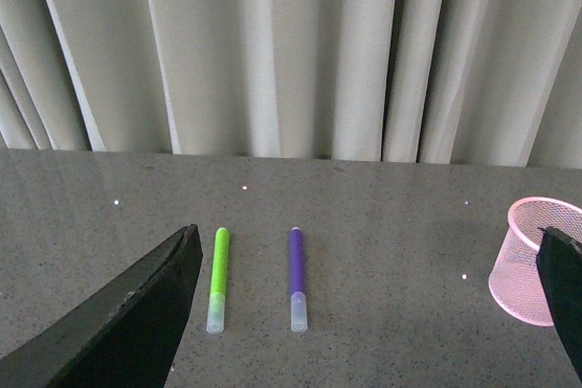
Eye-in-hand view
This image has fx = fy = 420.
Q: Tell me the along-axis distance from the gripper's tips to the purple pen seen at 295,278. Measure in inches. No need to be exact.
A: 9 in.
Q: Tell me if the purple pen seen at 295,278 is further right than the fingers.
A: No.
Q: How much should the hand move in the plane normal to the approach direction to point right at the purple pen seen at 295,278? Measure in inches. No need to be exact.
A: 2 in to the left and 10 in down.
